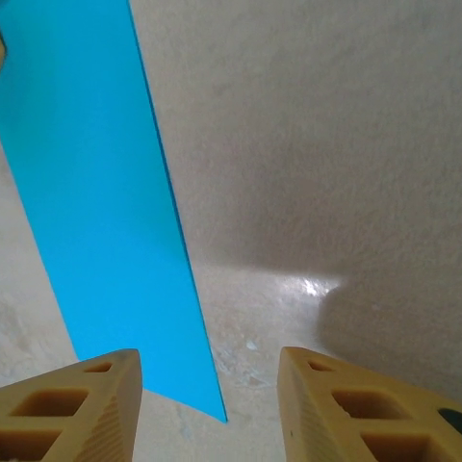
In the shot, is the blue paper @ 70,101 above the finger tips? Yes.
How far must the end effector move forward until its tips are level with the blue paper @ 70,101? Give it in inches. I'd say 2.4 inches.
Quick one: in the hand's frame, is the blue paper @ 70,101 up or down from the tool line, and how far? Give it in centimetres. It's 5.4 centimetres up in the gripper's frame.
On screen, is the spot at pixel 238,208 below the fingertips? No.
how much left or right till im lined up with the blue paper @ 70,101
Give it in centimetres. Should be 4.7 centimetres to the left.
